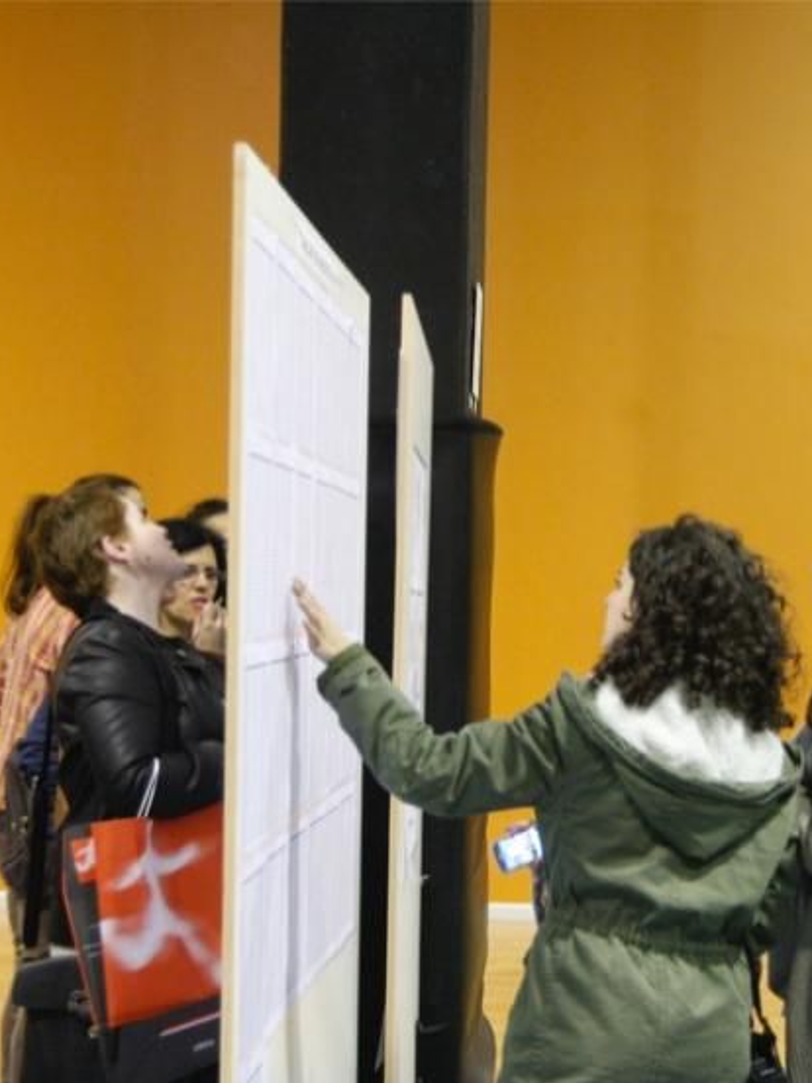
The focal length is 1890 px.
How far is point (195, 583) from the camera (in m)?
3.63
